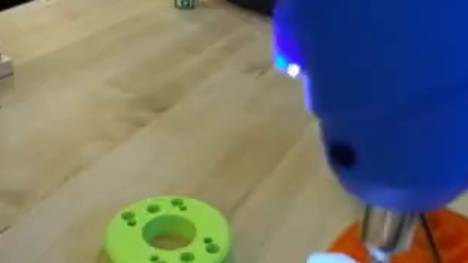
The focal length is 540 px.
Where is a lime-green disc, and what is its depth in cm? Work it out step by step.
Location: (166, 248)
Edge pixels: (105, 245), (231, 245)
Size in the image = 231 - 105 = 126 px
Real size: about 8.5 cm
Distance = focal length * real size / size in the image = 540 * 8.5 / 126 = 36.4 cm
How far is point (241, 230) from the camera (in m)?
0.429
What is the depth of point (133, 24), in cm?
73.8
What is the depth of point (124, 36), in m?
0.707
